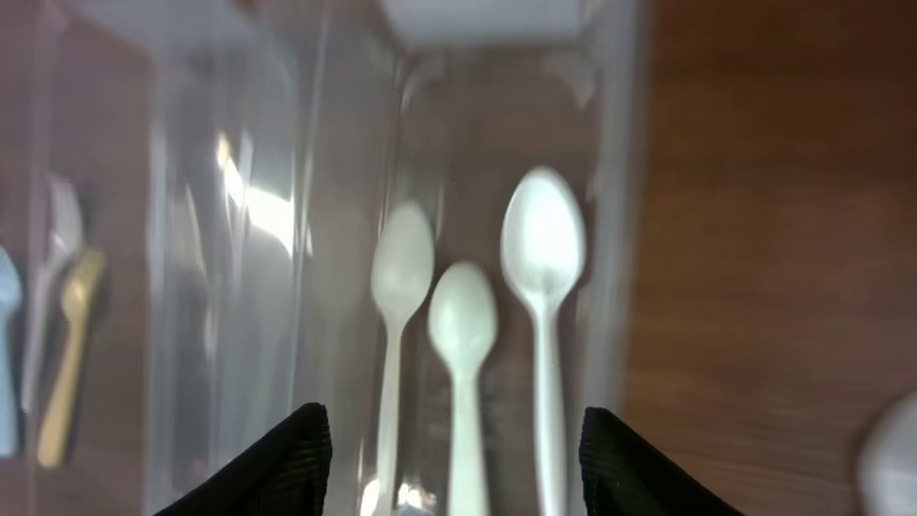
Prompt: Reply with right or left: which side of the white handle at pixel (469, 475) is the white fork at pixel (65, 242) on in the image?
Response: Left.

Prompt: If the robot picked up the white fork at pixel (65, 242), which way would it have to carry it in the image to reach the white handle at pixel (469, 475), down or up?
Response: Down.

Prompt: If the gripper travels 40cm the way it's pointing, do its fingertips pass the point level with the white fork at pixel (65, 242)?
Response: Yes.

